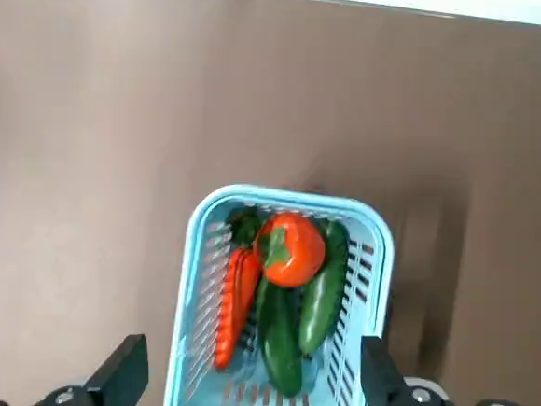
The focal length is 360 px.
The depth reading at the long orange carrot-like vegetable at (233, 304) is 18 inches.
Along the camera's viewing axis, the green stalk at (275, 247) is 17 inches out.
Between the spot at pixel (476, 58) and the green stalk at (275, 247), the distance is 15 inches.
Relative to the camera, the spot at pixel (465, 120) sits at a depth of 19 inches.
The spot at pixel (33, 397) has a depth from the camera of 20 inches.
